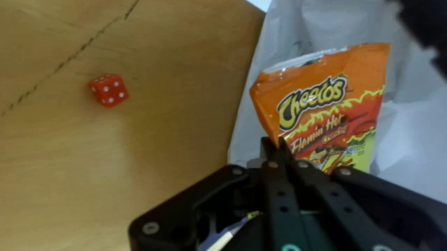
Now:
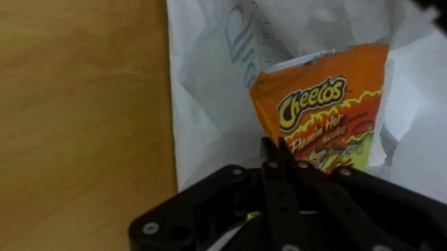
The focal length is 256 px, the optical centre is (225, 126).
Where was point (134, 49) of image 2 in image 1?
[235, 54]
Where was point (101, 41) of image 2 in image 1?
[222, 46]
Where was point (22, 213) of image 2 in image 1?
[167, 125]
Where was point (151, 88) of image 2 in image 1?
[236, 80]
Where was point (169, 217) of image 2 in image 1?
on the gripper
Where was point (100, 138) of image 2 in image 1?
[206, 100]
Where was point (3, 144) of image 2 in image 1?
[172, 87]
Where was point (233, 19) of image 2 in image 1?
[293, 49]
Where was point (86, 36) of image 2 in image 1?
[217, 42]
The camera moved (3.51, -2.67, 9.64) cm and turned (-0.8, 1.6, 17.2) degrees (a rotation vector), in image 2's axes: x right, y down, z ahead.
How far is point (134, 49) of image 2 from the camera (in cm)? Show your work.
Same point in image 1: (235, 54)
Lens distortion: small
With the camera's turn undone = (235, 54) rotated by (0.8, -1.6, -17.2) degrees = (206, 51)
Shift in x = 206 - 134 = 72 px
Pixels from centre = 206 - 225 = -19 px
Depth = (focal length * move right - pixels from centre * move ahead) / shift = (256 * 3.51 - (-19) * 9.64) / 72 = (898.56 - (-183.16)) / 72 = 1081.72 / 72 = 15.0 cm
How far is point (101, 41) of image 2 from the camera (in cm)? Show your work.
Same point in image 1: (222, 46)
Lens distortion: small
With the camera's turn undone = (222, 46) rotated by (0.8, -1.6, -17.2) degrees = (191, 48)
Shift in x = 191 - 101 = 90 px
Pixels from centre = 191 - 225 = -34 px
Depth = (focal length * move right - pixels from centre * move ahead) / shift = (256 * 3.51 - (-34) * 9.64) / 90 = (898.56 - (-327.76)) / 90 = 1226.32 / 90 = 13.6 cm
